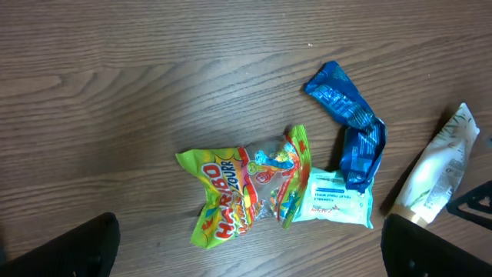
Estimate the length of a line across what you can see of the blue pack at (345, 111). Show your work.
Real size ≈ 16.3 cm
Edge pixels: (325, 63), (374, 176)
Size in the image = √((374 − 325)² + (176 − 63)²) = 123 px
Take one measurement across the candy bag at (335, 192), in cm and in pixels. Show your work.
Real size ≈ 7.0 cm
Edge pixels: (333, 220), (337, 171)
Size in the image = √((337 − 333)² + (220 − 171)²) = 49 px
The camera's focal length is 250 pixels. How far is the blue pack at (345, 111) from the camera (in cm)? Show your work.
Depth = focal length × real size ÷ size in the image = 250 × 16.3 ÷ 123 = 33.1 cm
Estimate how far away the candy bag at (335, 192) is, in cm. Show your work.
Depth = focal length × real size ÷ size in the image = 250 × 7.0 ÷ 49 = 35.7 cm
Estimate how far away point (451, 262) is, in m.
0.061
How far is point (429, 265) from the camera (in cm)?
6.5
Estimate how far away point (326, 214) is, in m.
0.340
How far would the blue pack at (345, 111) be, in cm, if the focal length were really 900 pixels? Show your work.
Depth = focal length × real size ÷ size in the image = 900 × 16.3 ÷ 123 = 119.3 cm
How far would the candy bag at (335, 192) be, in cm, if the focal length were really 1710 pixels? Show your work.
Depth = focal length × real size ÷ size in the image = 1710 × 7.0 ÷ 49 = 244.3 cm
